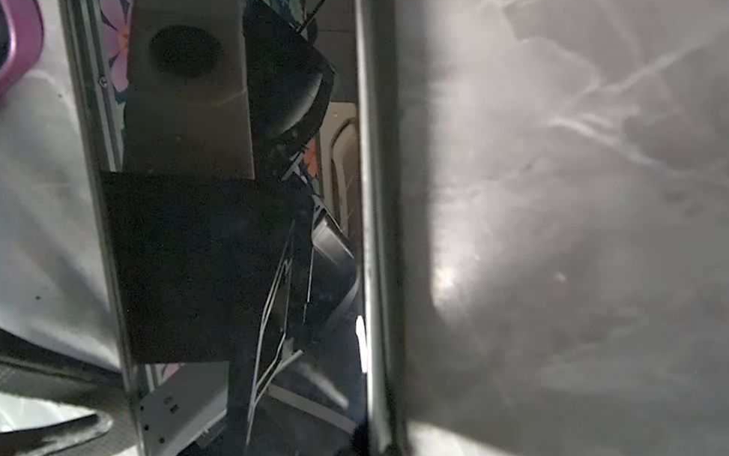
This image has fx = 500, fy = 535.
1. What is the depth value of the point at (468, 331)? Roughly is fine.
Roughly 0.09 m
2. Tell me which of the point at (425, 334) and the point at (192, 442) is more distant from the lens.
The point at (192, 442)
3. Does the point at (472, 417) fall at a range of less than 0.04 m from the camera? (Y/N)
N
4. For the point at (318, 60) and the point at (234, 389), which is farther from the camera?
The point at (234, 389)
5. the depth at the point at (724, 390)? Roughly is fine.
Roughly 0.08 m
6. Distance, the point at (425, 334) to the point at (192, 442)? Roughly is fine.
Roughly 0.07 m
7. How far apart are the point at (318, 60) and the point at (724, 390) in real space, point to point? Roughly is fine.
Roughly 0.08 m
